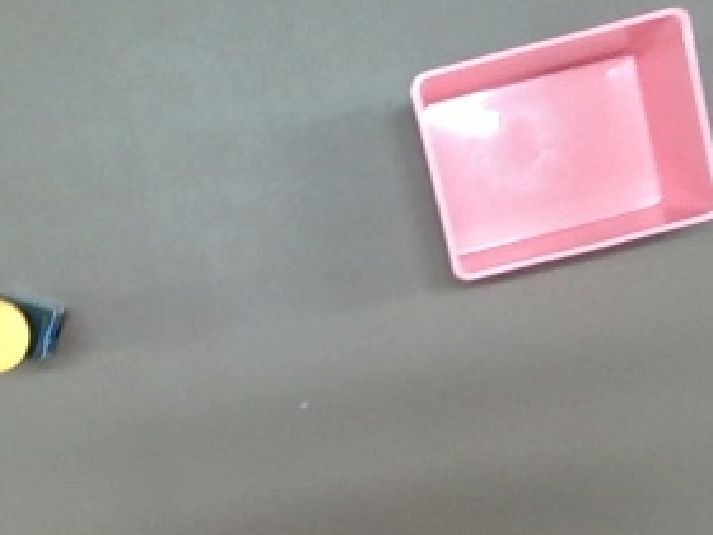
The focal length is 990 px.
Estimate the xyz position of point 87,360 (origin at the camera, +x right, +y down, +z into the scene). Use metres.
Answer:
(-0.162, 0.056, 0.586)

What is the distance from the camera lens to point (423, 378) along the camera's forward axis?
59.2 cm

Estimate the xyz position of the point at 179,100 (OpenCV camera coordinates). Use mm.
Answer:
(-103, -96, 583)

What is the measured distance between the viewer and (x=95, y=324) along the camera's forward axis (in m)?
0.586

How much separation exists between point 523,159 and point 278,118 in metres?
0.144

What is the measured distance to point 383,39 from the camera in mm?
585

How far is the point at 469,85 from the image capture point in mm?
559

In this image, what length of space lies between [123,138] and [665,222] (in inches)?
12.13

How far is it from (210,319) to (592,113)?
25.3 cm

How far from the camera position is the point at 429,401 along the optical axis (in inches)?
23.34

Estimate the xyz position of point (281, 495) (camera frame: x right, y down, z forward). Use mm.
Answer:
(-46, 140, 593)

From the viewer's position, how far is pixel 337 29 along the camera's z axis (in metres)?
0.584

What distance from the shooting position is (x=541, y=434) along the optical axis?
595mm

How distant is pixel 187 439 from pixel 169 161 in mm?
166

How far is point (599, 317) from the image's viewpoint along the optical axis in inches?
23.37

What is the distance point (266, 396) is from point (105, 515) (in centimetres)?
12.5

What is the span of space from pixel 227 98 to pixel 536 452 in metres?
0.279

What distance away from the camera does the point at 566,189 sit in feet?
1.931
